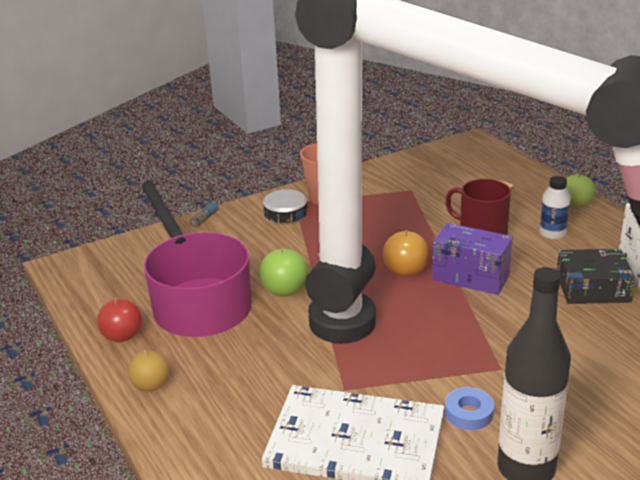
Which has the larger distance to the camera, pixel (597, 52) or the bottle near (555, 209)? Answer in a sentence.
The more distant is pixel (597, 52).
Which of the box near (472, 258) and pixel (265, 176) is at the greater distance from the camera? Answer in a sentence.
My answer is pixel (265, 176).
Checking: how far is the pot near (196, 270) from my camera right now? Tell me briefly.
Roughly 159 cm from the viewpoint.
What's the camera's distance to pixel (128, 439)? Answer in a sentence.
It's about 128 cm away.
How far into the scene is pixel (196, 98), counting from the camera? Answer in a sentence.
That's 412 cm.
Need the farther of pixel (481, 228) and pixel (381, 431) from the camera. Answer in a sentence.
The farther one is pixel (481, 228).
Looking at this photo, what's the depth of pixel (508, 477)? Tell me briefly.
Estimated at 118 cm.
